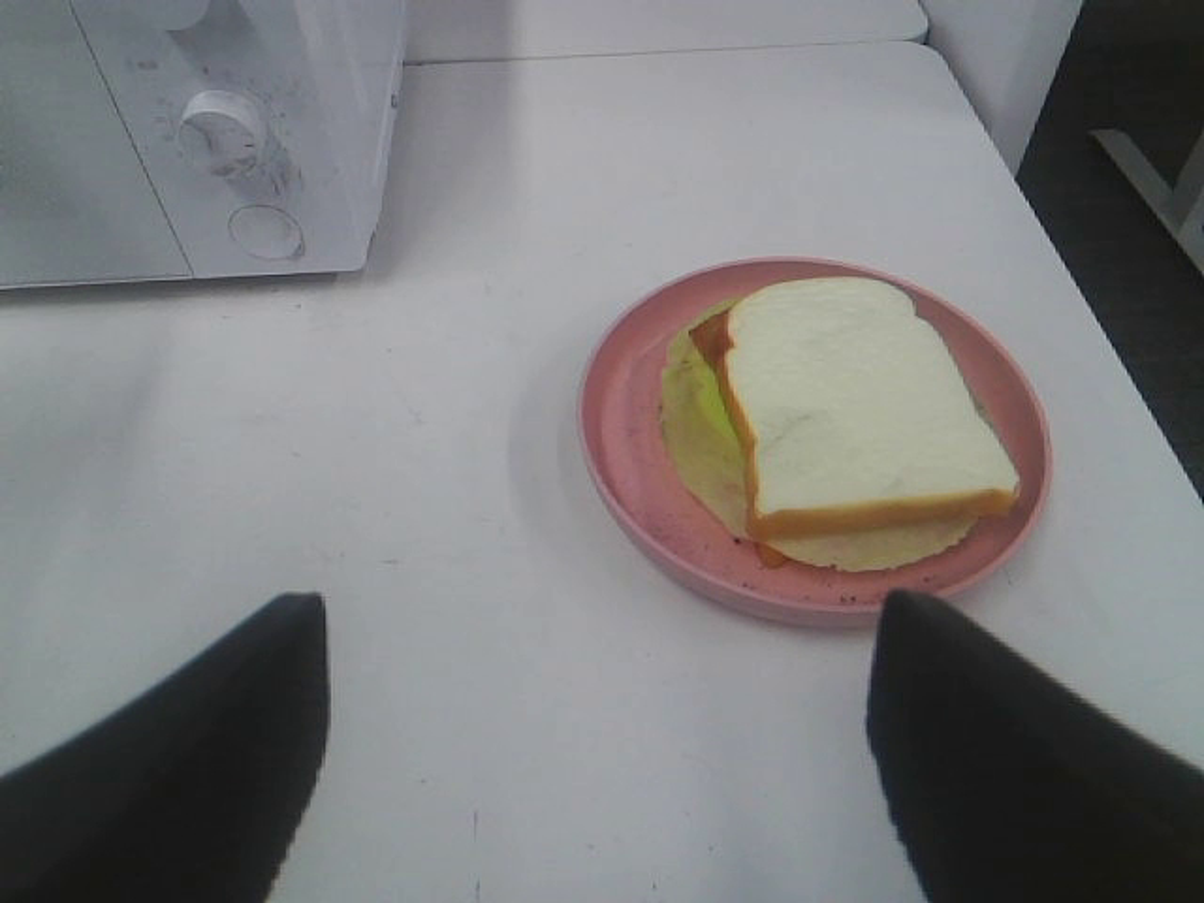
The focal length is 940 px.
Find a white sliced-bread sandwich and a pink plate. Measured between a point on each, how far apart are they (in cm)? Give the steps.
White sliced-bread sandwich: at (862, 433), depth: about 39.8 cm
Pink plate: at (646, 497), depth: about 43.1 cm
Gap across the image: about 9.5 cm
Depth gap = 43.1 - 39.8 = 3.3 cm
Distance = sqrt(gap across the image^2 + depth gap^2) = sqrt(9.5^2 + 3.3^2) = 10.1 cm
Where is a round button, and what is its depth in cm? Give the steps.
Location: (266, 230)
Opposite edges: (230, 232), (301, 232)
Apparent size = 301 - 230 = 71 px
True size: about 3.6 cm
Depth = focal length * true size / apparent size = 940 * 3.6 / 71 = 47.7 cm
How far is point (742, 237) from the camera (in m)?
0.56
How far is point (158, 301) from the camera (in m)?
0.53
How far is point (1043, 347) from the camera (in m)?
0.50
